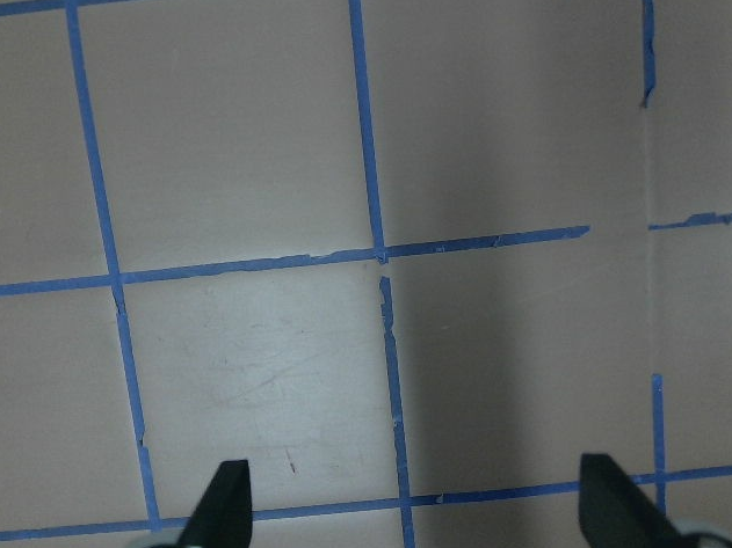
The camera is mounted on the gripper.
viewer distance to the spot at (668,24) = 0.451 m.
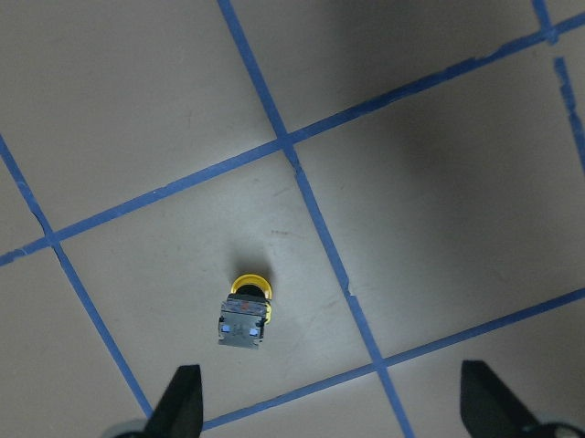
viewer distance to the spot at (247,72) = 0.350 m.
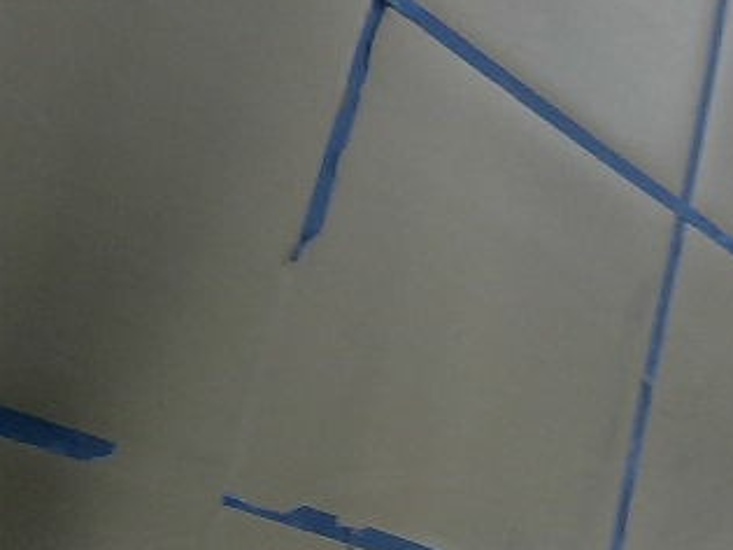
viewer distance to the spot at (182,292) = 0.427 m.
